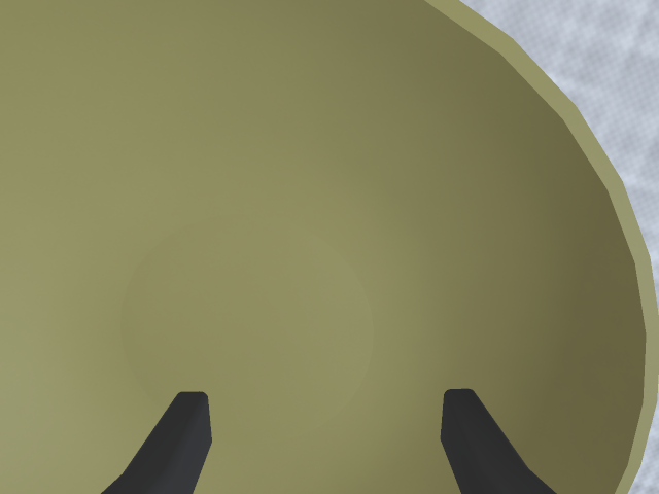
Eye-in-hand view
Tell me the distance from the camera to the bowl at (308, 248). 12.2 centimetres
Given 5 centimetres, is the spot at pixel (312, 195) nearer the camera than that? nope
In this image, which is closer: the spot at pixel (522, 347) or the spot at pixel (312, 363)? the spot at pixel (522, 347)
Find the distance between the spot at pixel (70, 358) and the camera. 12.8 centimetres
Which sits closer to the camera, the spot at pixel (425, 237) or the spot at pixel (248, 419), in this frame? the spot at pixel (425, 237)
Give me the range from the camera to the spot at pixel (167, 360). 13.1 centimetres
